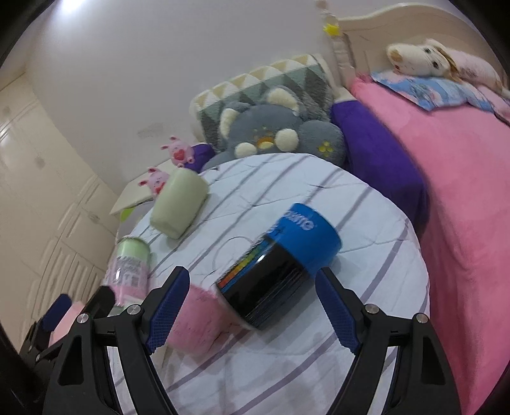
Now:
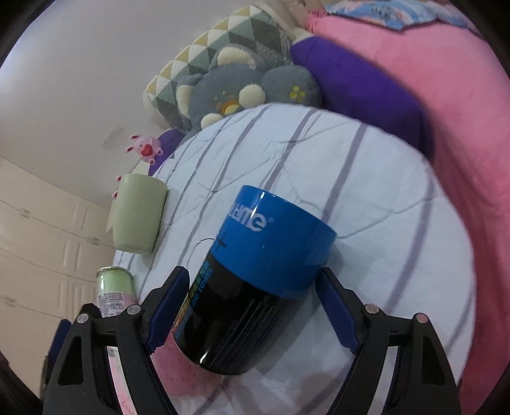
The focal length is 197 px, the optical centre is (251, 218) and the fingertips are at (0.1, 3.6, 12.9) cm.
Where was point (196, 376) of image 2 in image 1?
[210, 332]
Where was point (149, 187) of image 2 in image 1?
[197, 185]
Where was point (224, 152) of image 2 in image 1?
[268, 179]
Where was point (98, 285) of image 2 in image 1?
[118, 248]
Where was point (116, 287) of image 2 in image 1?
[137, 255]
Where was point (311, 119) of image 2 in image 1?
[336, 174]
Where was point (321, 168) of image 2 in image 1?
[335, 208]
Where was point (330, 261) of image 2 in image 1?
[331, 264]
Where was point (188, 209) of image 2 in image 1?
[227, 213]
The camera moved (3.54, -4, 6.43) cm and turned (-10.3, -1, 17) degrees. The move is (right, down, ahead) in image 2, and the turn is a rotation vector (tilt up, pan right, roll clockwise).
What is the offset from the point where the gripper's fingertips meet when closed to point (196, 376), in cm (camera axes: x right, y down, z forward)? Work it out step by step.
Match in image 1: (210, 332)
Lens distortion: too large to triangulate
Depth by eye ≈ 11.1 cm
Right of the camera ≈ -4.2 cm
Down from the camera ≈ 12.1 cm
Offset = (right, down, depth) − fingertips = (-4.2, 12.1, 11.1) − (0.1, 3.6, 12.9) = (-4.3, 8.5, -1.8) cm
Between the fingers? no
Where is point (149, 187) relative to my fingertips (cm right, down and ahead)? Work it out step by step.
Match in image 1: (197, 185)
Lens distortion: too large to triangulate
Depth by eye ≈ 23.8 cm
Right of the camera ≈ -13.8 cm
Down from the camera ≈ -4.2 cm
Offset = (right, down, depth) − fingertips = (-13.8, -4.2, 23.8) − (0.1, 3.6, 12.9) = (-13.9, -7.8, 10.9) cm
Between the fingers? no
